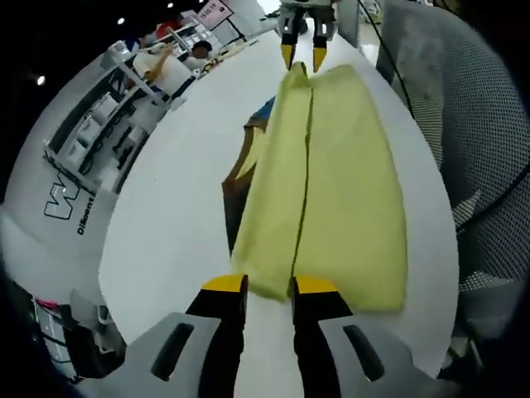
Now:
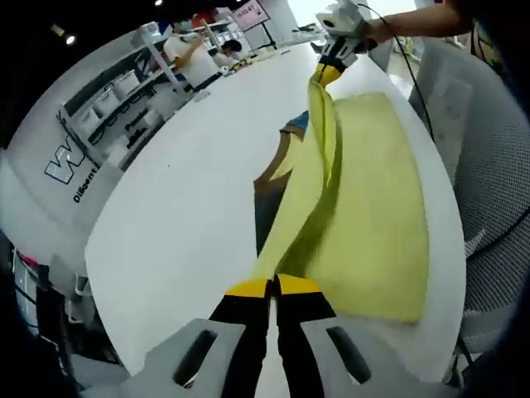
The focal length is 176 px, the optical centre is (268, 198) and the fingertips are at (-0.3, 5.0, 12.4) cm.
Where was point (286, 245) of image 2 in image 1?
[257, 240]
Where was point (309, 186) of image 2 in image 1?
[277, 177]
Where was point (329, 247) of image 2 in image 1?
[302, 237]
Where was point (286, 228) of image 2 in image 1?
[254, 225]
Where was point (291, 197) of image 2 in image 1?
[257, 192]
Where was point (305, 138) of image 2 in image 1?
[267, 129]
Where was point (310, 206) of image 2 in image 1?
[281, 198]
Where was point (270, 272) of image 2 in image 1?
[245, 267]
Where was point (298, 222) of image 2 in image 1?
[268, 216]
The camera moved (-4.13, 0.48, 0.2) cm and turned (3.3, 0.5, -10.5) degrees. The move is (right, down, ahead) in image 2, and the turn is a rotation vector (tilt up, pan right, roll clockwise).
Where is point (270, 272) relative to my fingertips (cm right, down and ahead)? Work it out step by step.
Same point in image 1: (245, 267)
Lens distortion: too large to triangulate
Depth by eye ≈ 14.8 cm
Right of the camera ≈ 0.1 cm
Down from the camera ≈ 6.6 cm
Offset = (right, down, depth) - fingertips = (0.1, 6.6, 14.8) - (-0.3, 5.0, 12.4) = (0.4, 1.6, 2.4) cm
Between the fingers? no
